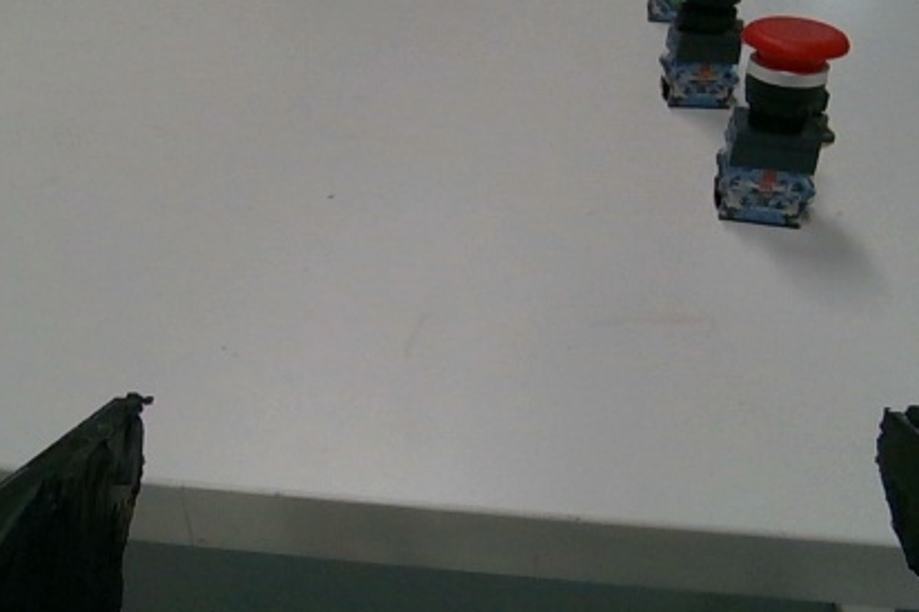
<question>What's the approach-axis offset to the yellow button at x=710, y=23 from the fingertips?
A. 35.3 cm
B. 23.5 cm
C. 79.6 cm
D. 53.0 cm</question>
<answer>A.</answer>
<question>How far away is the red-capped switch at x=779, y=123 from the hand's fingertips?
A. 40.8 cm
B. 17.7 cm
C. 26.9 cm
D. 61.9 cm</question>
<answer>C.</answer>
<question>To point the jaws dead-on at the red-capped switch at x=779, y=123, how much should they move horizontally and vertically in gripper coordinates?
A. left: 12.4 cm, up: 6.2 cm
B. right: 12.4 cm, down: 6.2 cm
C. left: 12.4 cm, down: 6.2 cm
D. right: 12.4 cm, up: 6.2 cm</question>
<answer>B.</answer>
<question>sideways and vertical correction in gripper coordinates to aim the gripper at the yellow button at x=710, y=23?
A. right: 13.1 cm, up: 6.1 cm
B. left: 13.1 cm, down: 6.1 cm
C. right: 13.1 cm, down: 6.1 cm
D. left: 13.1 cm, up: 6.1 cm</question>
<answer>C.</answer>
